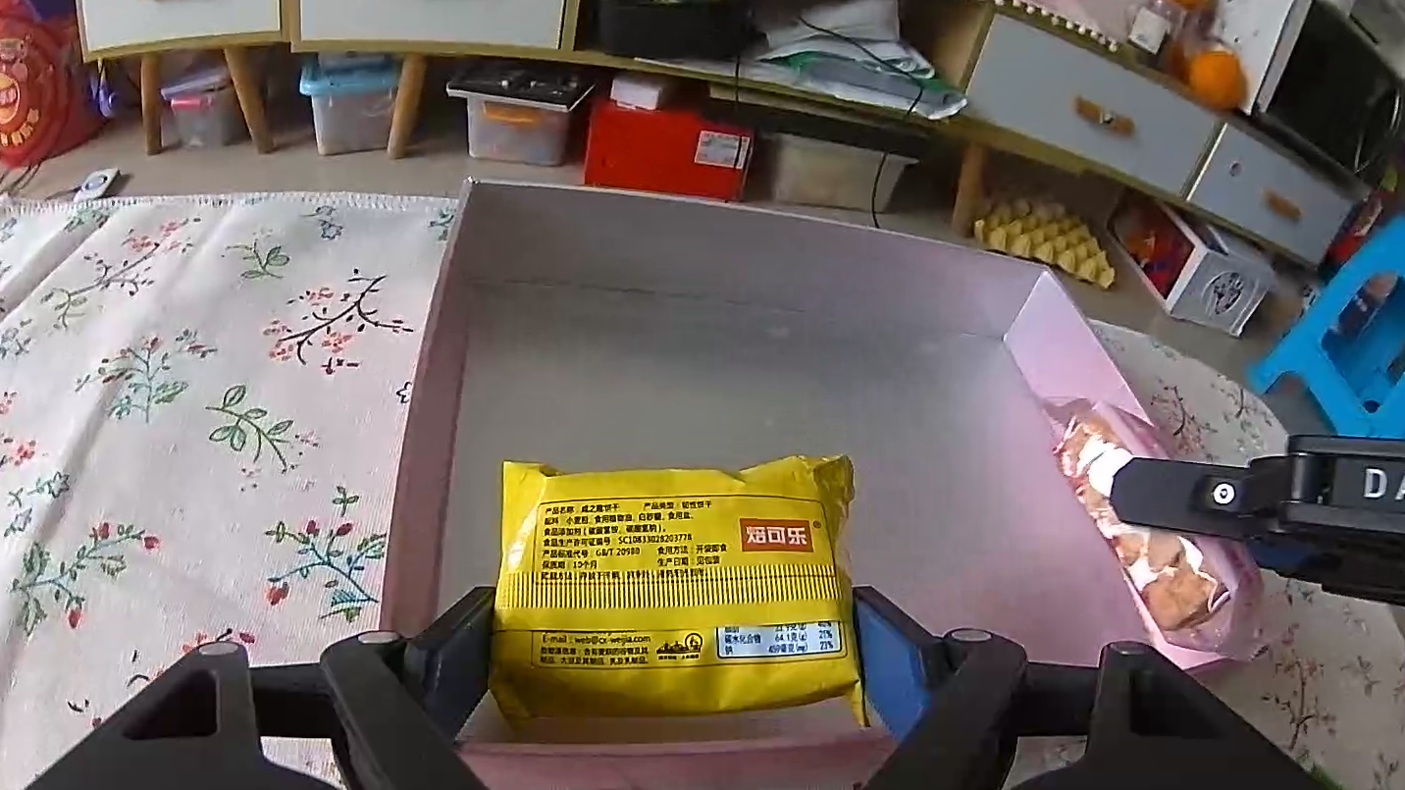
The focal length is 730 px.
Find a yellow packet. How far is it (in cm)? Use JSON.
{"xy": [649, 591], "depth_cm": 12.7}
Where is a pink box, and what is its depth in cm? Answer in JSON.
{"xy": [599, 330], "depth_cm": 26.5}
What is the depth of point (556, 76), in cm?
89.1
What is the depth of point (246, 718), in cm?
7.1
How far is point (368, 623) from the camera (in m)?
0.172
